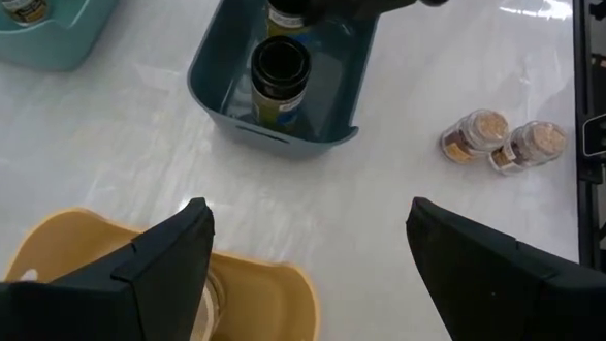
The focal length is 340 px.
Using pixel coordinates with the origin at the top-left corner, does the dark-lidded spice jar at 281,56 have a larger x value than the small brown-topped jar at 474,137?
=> no
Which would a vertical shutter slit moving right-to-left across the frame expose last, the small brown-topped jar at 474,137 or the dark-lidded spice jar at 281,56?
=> the dark-lidded spice jar
